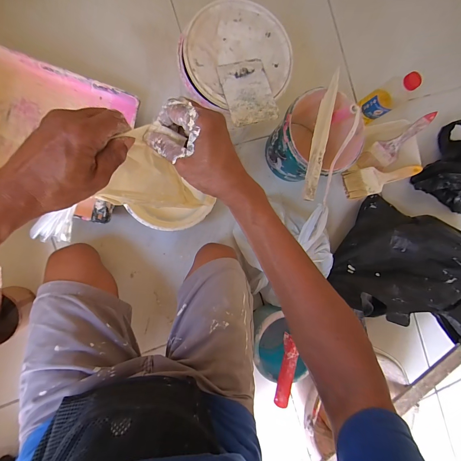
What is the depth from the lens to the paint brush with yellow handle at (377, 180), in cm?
59.1
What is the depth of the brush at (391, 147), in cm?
63.5
